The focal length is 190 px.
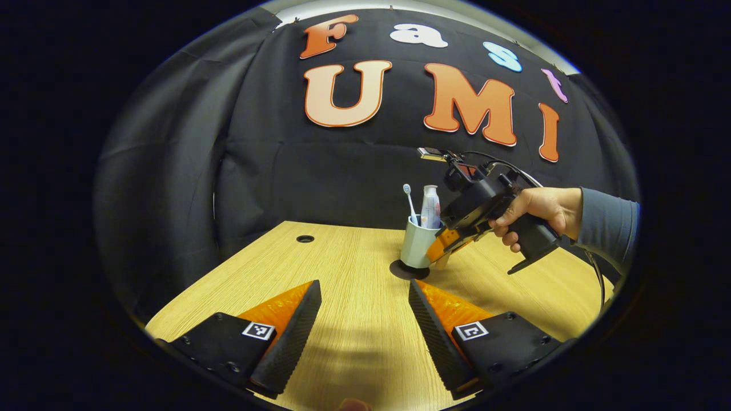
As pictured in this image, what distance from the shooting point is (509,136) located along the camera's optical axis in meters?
0.487

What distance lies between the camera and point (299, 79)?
0.483 m

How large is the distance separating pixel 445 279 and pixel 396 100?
2.033 feet

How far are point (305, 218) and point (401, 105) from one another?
581 millimetres

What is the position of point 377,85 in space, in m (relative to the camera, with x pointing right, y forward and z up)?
(0.039, 0.481, 0.481)

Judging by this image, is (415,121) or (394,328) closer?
(394,328)

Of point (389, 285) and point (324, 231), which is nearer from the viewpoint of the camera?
point (389, 285)

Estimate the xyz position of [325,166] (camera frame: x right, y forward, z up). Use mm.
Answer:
(-140, 603, 173)

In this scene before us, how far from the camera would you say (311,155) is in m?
0.591

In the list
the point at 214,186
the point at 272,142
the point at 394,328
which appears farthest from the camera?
the point at 272,142

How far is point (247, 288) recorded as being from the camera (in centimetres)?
28.6

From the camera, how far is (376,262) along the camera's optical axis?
1.471ft

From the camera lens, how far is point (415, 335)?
0.218 m

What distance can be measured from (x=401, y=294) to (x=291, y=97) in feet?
2.531

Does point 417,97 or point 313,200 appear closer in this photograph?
point 417,97

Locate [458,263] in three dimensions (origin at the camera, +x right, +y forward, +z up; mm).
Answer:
(257, 440, -164)

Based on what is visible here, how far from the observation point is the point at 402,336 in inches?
8.63

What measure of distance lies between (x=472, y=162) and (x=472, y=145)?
0.235ft

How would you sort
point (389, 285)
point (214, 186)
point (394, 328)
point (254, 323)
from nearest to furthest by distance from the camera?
1. point (254, 323)
2. point (394, 328)
3. point (389, 285)
4. point (214, 186)

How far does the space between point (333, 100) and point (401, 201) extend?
47.4 cm

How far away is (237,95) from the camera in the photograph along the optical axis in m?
0.408

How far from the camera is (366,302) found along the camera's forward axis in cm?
30.3

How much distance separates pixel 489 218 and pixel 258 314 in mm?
293
